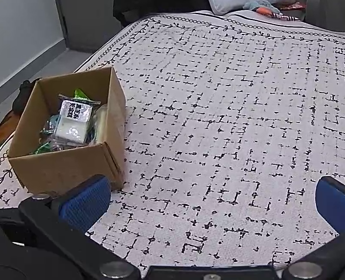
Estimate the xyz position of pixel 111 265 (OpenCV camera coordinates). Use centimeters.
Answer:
(-1.3, 2.6, 6.3)

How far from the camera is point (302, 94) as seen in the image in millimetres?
551

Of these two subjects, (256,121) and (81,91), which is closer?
(256,121)

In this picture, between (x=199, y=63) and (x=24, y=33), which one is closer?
(x=199, y=63)

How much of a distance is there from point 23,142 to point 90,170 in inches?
5.05

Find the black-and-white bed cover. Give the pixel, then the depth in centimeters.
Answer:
(246, 109), 54.9 centimeters

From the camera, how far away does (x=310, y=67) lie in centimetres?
61.5

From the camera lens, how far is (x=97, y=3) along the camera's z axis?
156.6cm

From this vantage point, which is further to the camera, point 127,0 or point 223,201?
point 127,0

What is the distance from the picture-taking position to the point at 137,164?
501 mm

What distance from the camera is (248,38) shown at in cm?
74.6

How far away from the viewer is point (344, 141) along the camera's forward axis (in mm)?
455

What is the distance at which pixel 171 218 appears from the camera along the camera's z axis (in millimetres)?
410

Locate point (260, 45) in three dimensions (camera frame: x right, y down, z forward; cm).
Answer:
(20.8, -22.3, 71.7)

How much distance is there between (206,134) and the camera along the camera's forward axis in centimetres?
52.2

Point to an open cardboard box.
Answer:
(65,165)

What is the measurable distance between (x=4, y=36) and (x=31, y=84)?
0.310 meters

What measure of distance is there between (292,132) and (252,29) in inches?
15.53

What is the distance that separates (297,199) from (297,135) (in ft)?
0.409
